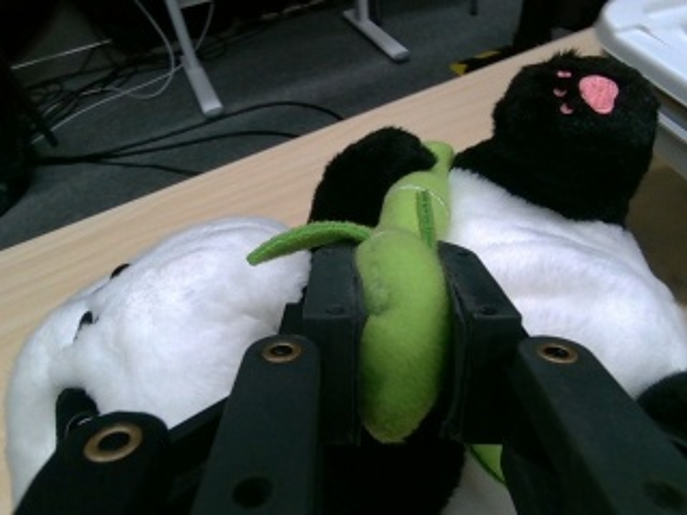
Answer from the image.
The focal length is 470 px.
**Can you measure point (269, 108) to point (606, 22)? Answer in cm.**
153.1 cm

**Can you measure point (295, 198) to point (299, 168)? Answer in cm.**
3.9 cm

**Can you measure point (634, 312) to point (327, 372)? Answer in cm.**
6.4 cm

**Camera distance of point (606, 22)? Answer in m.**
0.244 m

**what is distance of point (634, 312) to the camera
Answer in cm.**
9.2 cm

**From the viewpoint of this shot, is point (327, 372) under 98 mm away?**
yes

